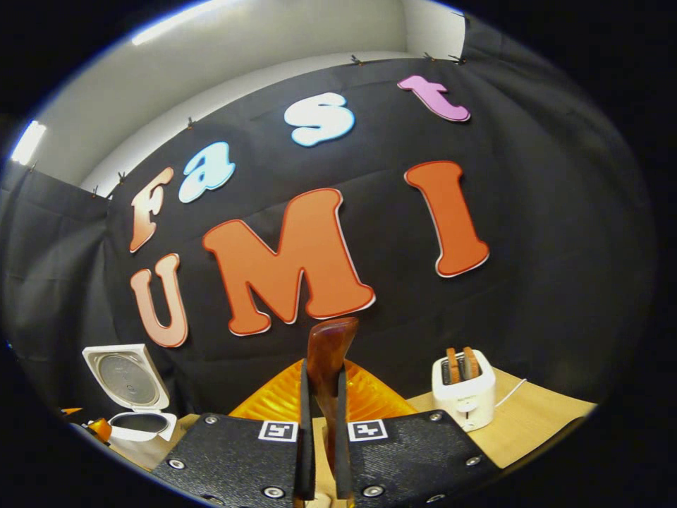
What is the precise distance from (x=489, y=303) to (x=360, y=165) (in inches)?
18.67

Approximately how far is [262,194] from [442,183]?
42.5 centimetres

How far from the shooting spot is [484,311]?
43.1 centimetres

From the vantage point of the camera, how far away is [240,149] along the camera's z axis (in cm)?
54.5

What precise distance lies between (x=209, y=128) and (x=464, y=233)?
880 mm

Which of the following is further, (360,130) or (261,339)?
(360,130)

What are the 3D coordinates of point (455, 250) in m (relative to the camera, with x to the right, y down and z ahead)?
(0.253, -0.009, 0.443)

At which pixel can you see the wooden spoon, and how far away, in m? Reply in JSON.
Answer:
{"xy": [328, 367], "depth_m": 0.102}

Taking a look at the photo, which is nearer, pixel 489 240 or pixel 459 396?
pixel 459 396

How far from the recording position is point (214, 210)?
0.503 meters

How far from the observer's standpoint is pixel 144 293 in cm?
49.9

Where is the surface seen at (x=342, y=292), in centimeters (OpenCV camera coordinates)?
(0.8, 8.7, 44.8)

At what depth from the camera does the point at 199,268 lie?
1.575 ft

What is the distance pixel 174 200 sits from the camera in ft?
1.738

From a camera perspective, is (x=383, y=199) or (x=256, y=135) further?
(x=256, y=135)

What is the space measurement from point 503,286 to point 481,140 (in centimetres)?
45.8

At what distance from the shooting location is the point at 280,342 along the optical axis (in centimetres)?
45.3

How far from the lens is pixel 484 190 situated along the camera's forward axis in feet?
1.495
